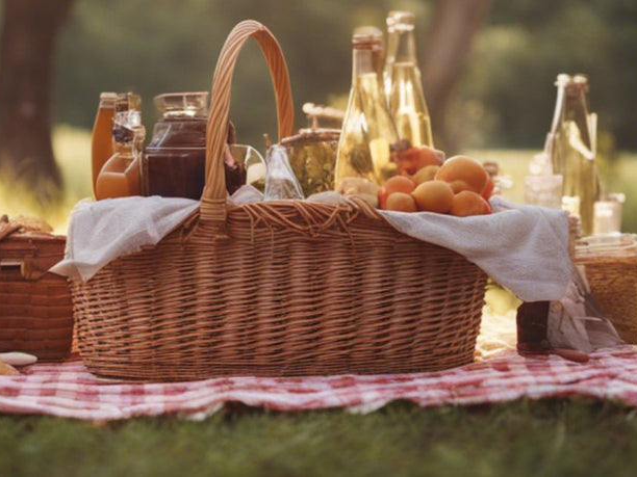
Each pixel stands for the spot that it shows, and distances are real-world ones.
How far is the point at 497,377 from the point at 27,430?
114 cm

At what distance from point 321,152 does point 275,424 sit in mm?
1116

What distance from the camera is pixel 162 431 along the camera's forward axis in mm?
2311

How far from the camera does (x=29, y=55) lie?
7.27 m

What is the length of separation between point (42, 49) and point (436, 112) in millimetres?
3630

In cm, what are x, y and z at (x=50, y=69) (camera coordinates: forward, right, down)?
(745, -178, -113)

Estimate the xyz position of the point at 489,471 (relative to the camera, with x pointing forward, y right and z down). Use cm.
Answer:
(186, 28, 38)

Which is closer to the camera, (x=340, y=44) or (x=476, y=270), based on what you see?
(x=476, y=270)

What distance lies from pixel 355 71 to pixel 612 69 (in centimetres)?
2131

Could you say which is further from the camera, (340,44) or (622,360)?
(340,44)

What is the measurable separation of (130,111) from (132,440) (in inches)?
49.0

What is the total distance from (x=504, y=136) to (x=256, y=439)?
73.0 feet

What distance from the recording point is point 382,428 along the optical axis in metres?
2.32

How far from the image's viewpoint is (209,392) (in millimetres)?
2644

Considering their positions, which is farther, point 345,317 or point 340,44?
point 340,44

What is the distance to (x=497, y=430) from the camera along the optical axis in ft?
7.59

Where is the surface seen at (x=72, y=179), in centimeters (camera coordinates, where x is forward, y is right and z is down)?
(1021, -224, -54)

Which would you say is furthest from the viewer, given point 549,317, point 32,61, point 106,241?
point 32,61

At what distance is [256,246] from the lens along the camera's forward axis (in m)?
2.84

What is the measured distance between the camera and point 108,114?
3.33m

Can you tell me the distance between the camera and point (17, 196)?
578cm

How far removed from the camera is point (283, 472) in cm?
200

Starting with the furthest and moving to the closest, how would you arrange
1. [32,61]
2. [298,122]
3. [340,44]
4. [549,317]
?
[340,44] > [298,122] > [32,61] > [549,317]
